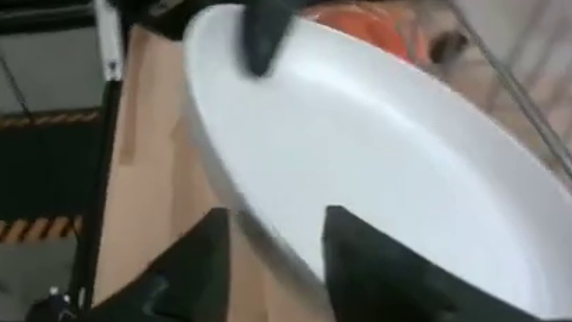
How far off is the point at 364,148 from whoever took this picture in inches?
Roughly 8.0in from the viewpoint.
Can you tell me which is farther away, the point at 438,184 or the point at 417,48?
The farther one is the point at 417,48.
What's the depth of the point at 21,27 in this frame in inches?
Looks like 22.5in.
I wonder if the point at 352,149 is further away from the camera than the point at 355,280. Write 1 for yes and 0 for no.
1
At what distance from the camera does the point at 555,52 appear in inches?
18.1in from the camera.
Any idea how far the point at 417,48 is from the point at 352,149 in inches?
Best guess: 14.5in.
